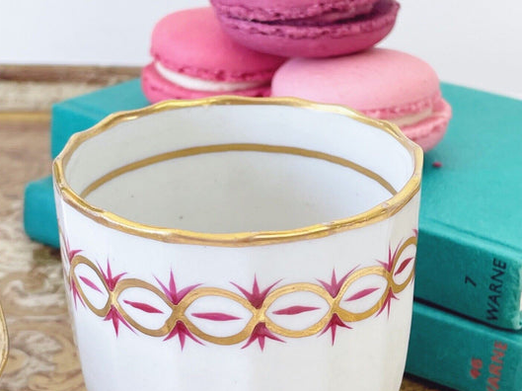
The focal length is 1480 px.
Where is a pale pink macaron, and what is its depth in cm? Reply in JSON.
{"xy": [374, 90], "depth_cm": 35.0}
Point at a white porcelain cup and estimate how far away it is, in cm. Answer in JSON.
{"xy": [240, 290], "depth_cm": 25.9}
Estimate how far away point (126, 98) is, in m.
0.406
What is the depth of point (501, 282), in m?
0.321
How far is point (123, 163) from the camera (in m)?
0.301
